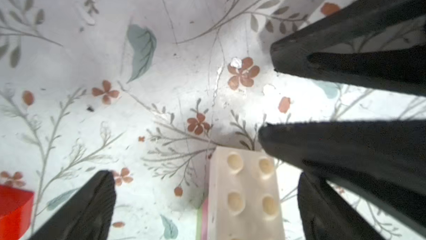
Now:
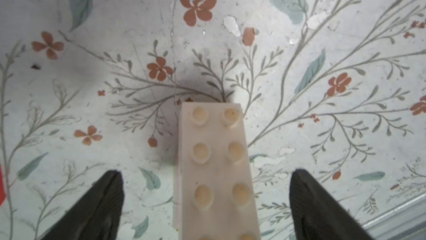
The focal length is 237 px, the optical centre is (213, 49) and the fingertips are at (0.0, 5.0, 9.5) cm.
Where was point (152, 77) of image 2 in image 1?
[189, 131]
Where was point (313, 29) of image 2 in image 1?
[346, 104]
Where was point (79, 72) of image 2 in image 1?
[126, 118]
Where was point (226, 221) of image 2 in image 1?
out of view
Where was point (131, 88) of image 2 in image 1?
[169, 138]
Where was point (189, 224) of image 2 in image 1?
out of view
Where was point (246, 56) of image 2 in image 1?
[279, 122]
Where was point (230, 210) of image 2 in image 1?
out of view
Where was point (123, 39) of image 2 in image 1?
[171, 94]
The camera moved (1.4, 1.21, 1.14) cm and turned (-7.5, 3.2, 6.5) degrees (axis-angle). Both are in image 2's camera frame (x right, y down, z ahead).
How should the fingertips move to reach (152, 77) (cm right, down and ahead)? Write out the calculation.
Match in image 1: (189, 131)
Lens distortion: small
With the camera's turn undone = (189, 131) rotated by (7.5, -3.2, -6.5) degrees = (184, 101)
Disparity in x = 184 - 152 = 32 px
Pixels from centre = 184 - 213 = -29 px
Depth = (focal length * move right - pixels from centre * move ahead) / disparity = (237 * 1.4 - (-29) * 1.14) / 32 = (331.8 - (-33.06)) / 32 = 364.86 / 32 = 11.4 cm
Right of the camera = (x - centre x) * depth / focal length = (152 - 213) * 11.4 / 237 = -2.9 cm
Down from the camera = (y - centre y) * depth / focal length = (77 - 49) * 11.4 / 237 = 1.3 cm
From the fingertips = (right, down, depth) - fingertips = (-2.9, 1.3, 11.4) - (0.0, 5.0, 9.5) = (-2.9, -3.7, 1.9) cm
If I closed now, would that point be between the fingertips? no
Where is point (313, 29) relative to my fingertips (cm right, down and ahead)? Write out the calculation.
Match in image 1: (346, 104)
Lens distortion: small, but non-square pixels can throw off triangulation
Estimated depth: about 11.4 cm
Right of the camera = (x - centre x) * depth / focal length = (313 - 213) * 11.4 / 237 = 4.8 cm
Down from the camera = (y - centre y) * depth / focal length = (29 - 49) * 11.4 / 237 = -1.0 cm
From the fingertips = (right, down, depth) - fingertips = (4.8, -1.0, 11.4) - (0.0, 5.0, 9.5) = (4.8, -6.0, 1.9) cm
If I closed now, would that point be between the fingertips? no
